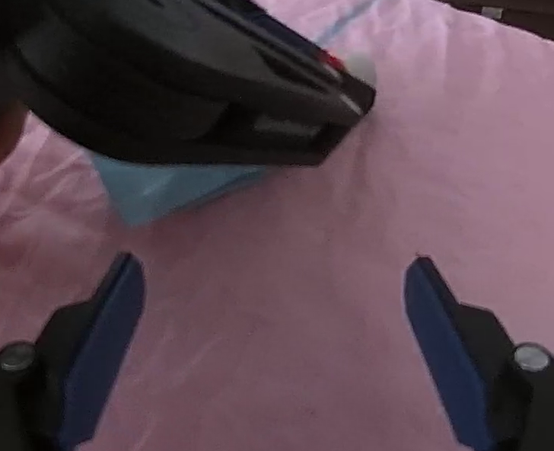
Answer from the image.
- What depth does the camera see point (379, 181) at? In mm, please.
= 172
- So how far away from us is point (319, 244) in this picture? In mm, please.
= 158
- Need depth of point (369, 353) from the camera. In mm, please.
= 139
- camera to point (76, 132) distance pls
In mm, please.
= 71
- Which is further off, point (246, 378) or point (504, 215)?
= point (504, 215)
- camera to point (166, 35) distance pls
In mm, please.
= 67
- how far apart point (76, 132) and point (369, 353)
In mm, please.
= 106
